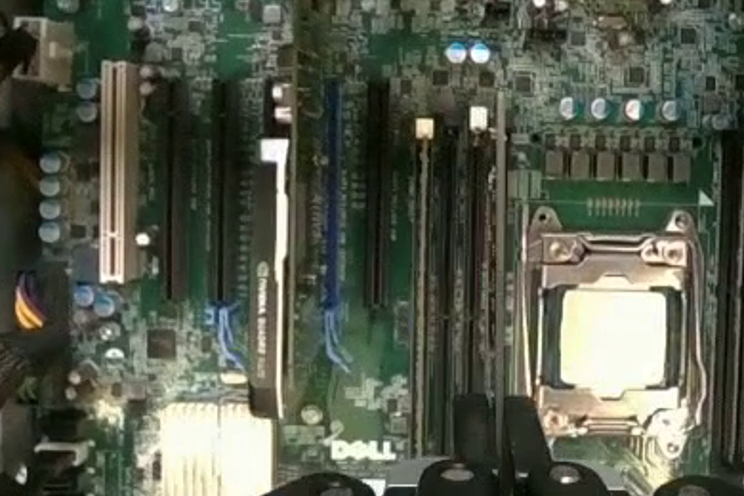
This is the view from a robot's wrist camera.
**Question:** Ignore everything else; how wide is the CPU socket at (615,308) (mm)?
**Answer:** about 70 millimeters

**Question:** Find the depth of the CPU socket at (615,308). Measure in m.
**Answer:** about 0.301 meters

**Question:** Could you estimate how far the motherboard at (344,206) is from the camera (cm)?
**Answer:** about 30.5 centimeters

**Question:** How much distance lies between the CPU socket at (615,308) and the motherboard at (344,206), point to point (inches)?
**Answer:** about 4.6 inches

